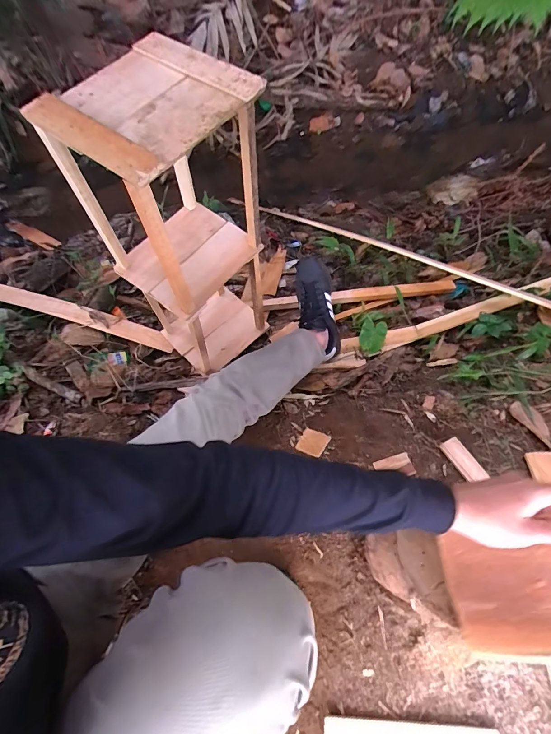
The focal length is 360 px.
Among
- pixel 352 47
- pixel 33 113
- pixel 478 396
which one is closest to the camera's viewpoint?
pixel 33 113

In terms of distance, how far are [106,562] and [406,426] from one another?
0.60m

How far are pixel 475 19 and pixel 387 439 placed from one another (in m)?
2.13

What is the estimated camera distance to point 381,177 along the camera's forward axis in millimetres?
1570

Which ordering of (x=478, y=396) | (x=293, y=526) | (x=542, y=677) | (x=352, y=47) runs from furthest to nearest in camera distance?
(x=352, y=47)
(x=478, y=396)
(x=542, y=677)
(x=293, y=526)

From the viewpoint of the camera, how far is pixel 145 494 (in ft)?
0.93

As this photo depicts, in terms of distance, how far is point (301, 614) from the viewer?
275 millimetres

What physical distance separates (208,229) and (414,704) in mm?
915

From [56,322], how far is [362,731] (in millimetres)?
1127

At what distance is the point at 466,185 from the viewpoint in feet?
5.22

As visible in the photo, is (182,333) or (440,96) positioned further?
(440,96)

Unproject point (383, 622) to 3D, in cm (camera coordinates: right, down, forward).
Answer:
(17.6, 41.7, 58.7)

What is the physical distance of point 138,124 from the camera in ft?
1.54

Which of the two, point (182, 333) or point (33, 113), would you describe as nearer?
point (33, 113)

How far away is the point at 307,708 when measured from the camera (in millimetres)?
570

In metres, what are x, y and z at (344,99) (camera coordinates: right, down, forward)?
(0.321, -1.246, 1.679)

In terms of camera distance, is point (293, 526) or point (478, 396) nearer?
point (293, 526)

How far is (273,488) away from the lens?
35.2 centimetres

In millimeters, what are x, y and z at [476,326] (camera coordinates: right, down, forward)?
(520, -105, 932)

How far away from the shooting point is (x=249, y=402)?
65.9 cm

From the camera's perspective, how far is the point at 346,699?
0.56 m

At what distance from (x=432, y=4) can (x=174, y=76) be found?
6.937ft

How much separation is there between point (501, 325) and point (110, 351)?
1.06 m
